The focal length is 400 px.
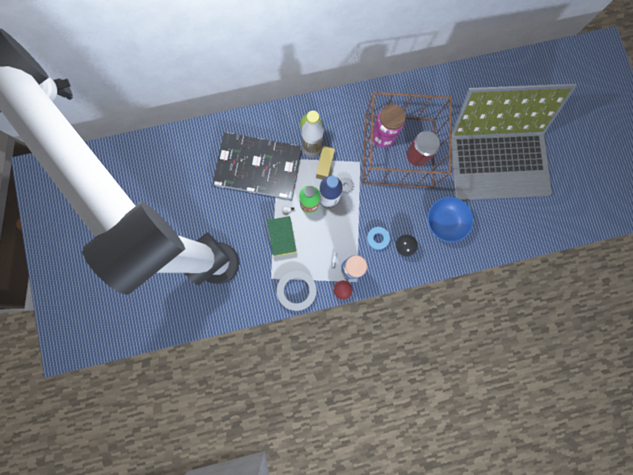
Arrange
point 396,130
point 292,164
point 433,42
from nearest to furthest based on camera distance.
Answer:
point 396,130
point 292,164
point 433,42

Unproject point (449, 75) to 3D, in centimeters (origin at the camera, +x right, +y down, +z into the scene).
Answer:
(42.9, -52.4, 129.2)

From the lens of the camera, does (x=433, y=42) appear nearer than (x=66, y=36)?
No

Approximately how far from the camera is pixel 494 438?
2.019 meters

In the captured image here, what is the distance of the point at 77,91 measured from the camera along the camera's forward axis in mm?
1128

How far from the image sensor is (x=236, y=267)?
1.164m

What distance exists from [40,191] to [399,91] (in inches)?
45.46

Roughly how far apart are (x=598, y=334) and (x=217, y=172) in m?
2.116

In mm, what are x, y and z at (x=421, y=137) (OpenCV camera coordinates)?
(302, -288, 1147)

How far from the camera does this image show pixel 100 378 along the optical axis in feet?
6.610

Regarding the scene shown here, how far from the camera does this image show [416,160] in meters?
1.201

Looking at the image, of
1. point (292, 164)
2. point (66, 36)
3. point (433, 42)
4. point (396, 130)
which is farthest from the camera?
point (433, 42)

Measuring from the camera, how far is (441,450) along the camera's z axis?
2.007 m

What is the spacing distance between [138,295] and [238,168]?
18.89 inches

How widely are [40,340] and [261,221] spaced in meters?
0.725

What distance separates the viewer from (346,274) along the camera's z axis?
3.571ft

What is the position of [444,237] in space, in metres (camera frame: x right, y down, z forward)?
(0.387, -0.001, 1.207)

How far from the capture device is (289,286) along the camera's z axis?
119.4cm

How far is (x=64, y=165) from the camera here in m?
0.585

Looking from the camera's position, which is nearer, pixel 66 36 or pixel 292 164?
pixel 66 36

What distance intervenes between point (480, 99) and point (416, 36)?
321mm

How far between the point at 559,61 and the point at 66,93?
1.427 m

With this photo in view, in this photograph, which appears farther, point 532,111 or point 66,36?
point 532,111
